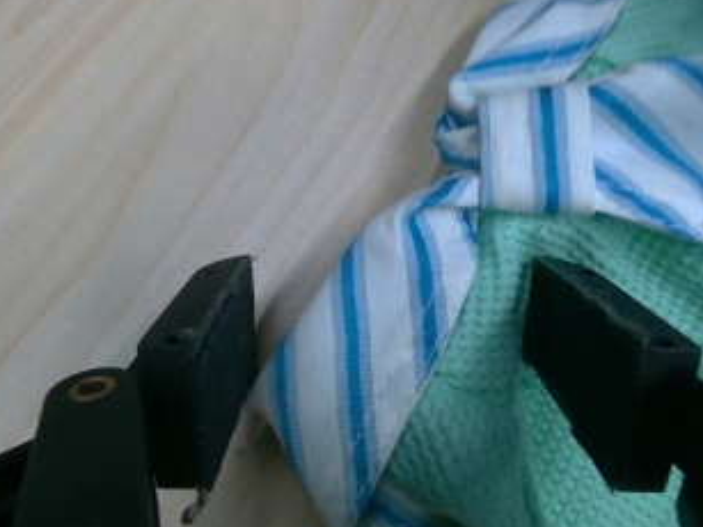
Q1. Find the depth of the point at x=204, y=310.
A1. 7.2 centimeters

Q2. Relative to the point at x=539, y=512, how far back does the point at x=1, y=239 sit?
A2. 3.4 centimeters

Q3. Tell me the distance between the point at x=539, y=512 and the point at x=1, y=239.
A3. 12.8 centimeters

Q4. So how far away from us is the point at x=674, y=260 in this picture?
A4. 8.4 centimeters

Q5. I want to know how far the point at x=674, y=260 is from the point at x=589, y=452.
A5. 3.6 centimeters

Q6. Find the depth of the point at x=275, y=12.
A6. 13.9 centimeters

